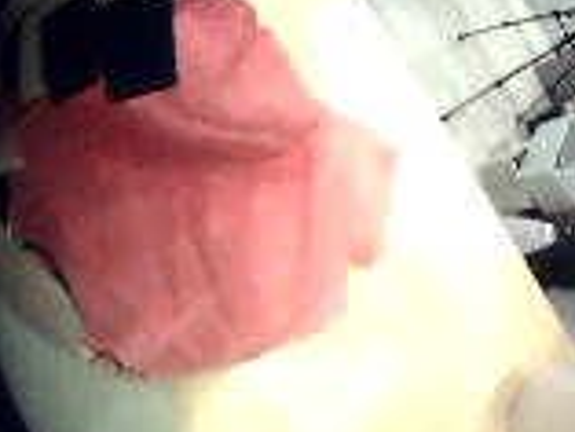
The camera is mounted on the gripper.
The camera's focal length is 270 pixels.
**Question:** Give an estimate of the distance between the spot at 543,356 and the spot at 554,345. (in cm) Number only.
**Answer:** 3.7

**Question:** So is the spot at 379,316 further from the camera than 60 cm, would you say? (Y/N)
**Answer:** N

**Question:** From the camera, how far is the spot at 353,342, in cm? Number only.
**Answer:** 29.5

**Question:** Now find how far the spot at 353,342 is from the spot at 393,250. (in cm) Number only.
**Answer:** 11.3

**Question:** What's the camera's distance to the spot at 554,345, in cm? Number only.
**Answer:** 30.2

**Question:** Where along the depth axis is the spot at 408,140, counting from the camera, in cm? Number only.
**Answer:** 31.8

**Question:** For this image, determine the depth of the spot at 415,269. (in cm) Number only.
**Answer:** 30.5

